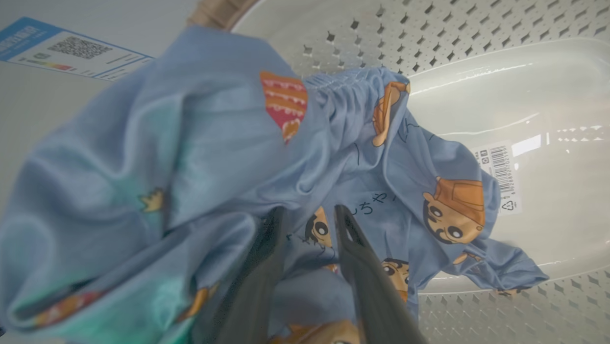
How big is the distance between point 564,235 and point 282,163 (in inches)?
9.17

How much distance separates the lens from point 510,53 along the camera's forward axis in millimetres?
161

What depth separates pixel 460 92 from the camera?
0.583 ft

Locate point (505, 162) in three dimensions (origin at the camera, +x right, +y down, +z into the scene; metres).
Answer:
(0.152, -0.008, 0.179)

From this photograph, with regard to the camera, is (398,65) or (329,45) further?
(398,65)

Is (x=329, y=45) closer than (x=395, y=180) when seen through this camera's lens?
Yes

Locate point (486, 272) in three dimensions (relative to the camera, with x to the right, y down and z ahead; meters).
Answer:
(0.134, 0.074, 0.170)

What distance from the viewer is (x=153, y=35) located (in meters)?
0.144

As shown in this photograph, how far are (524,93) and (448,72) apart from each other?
0.186 ft

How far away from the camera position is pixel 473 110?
178 millimetres

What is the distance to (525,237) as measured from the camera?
18.1 centimetres

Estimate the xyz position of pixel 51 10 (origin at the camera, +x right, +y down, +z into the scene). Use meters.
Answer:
(-0.118, -0.075, 0.106)

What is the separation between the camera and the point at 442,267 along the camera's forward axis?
162 mm

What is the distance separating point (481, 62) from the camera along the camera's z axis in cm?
16.7

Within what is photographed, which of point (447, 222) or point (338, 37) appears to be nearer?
point (338, 37)

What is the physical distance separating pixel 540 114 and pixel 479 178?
0.081m

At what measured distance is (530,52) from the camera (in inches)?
6.22

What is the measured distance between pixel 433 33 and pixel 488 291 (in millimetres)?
192

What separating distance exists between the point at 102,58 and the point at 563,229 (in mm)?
361

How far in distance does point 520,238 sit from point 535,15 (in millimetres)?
155

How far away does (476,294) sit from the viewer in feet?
0.597
